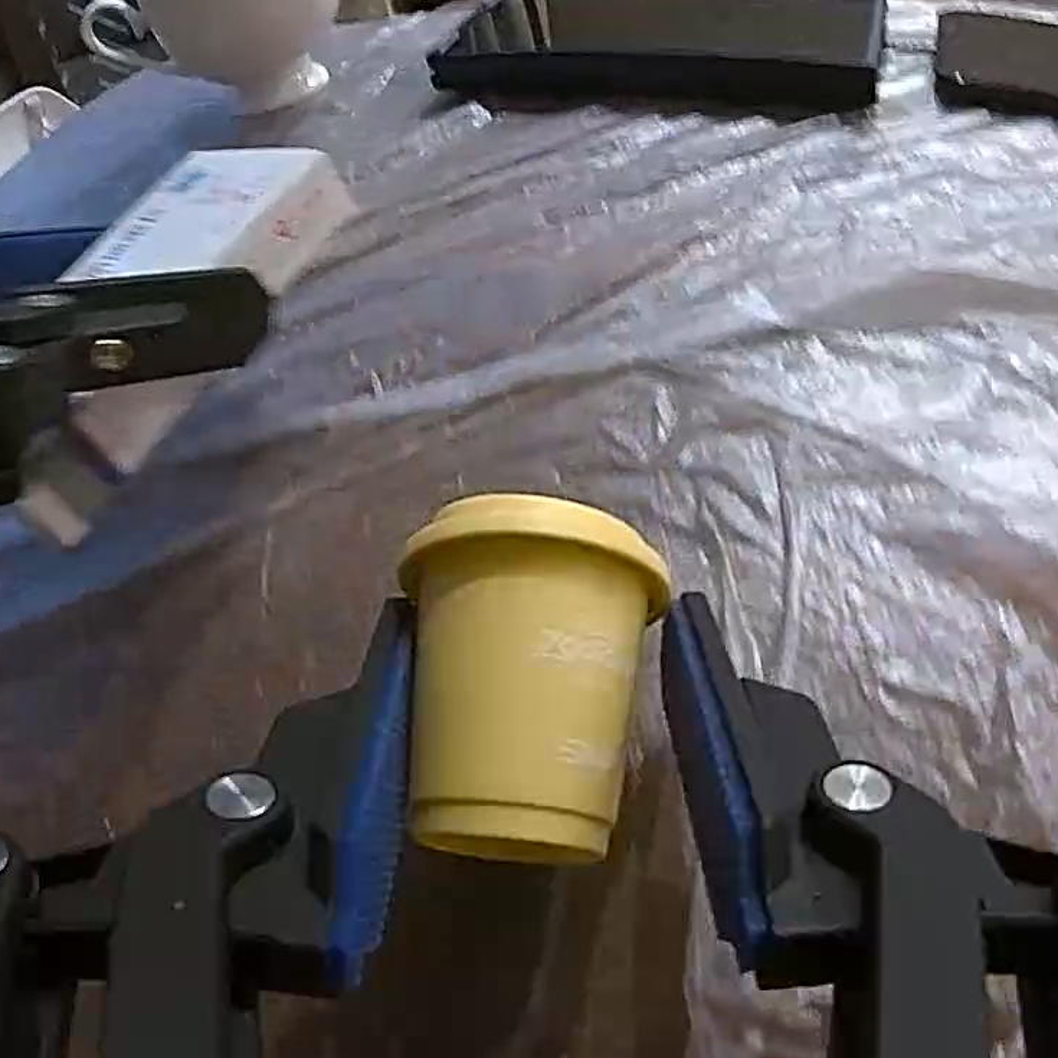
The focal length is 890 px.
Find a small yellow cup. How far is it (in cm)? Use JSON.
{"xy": [527, 684], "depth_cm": 10.1}
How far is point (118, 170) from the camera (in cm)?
33.2
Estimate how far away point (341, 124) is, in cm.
30.9
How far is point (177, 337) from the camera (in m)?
0.14
